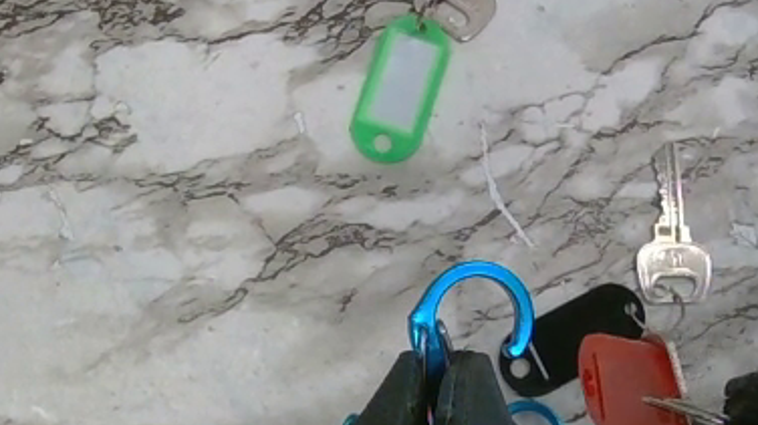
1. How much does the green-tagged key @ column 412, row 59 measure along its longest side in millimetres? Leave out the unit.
47
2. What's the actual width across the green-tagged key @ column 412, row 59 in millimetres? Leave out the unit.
22
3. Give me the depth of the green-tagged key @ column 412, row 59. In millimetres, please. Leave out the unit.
247
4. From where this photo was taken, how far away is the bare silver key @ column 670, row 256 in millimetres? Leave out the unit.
253
